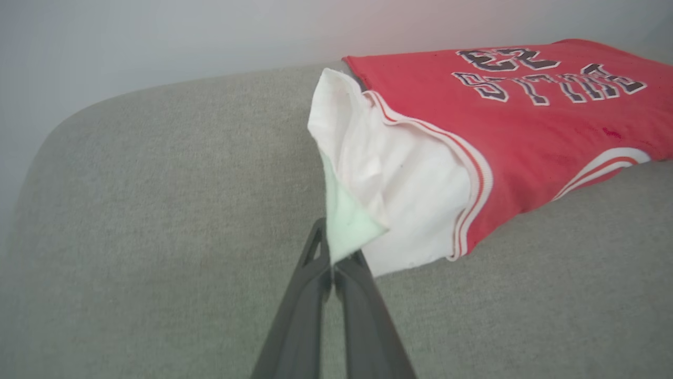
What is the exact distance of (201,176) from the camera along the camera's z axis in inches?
8.99

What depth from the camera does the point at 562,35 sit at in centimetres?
43.2

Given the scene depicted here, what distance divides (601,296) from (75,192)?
0.441m

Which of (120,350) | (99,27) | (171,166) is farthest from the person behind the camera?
(99,27)

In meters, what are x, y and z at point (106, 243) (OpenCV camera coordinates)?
(-0.188, 0.052, 0.206)

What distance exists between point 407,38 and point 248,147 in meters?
0.316

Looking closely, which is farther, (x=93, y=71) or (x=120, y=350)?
(x=93, y=71)

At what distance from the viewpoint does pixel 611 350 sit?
15.9 cm

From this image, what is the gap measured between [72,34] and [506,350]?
22.45 inches

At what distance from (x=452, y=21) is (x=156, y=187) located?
0.447 metres

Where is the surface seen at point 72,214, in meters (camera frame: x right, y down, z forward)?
(-0.237, 0.031, 0.223)

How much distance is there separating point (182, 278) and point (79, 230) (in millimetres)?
116

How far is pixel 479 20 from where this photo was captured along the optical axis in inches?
15.40

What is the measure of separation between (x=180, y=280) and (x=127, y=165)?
13.1 cm

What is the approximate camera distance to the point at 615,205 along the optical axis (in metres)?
0.198

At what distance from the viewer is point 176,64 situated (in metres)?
0.384

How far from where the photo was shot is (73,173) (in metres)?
0.243

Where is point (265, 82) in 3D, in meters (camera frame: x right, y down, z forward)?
(-0.076, -0.108, 0.284)

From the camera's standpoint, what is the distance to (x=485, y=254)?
18.6 cm

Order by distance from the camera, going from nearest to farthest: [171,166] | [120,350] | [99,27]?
[120,350], [171,166], [99,27]

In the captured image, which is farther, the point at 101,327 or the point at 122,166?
the point at 122,166

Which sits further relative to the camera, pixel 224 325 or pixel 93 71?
pixel 93 71

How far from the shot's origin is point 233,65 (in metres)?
0.400
